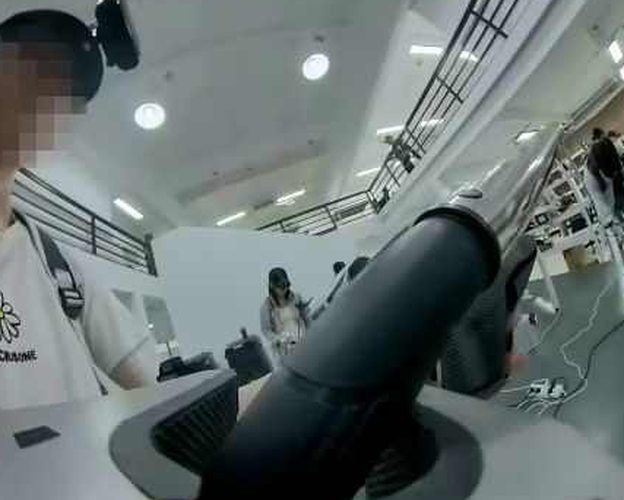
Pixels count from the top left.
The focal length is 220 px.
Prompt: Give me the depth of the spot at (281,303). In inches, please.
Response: 76.2

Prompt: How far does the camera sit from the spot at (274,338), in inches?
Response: 71.9

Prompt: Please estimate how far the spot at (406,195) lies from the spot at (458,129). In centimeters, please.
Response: 214.9

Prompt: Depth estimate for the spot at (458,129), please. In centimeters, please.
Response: 315.3

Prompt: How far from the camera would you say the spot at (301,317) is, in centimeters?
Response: 198.2

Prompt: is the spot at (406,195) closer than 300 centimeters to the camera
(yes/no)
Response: no

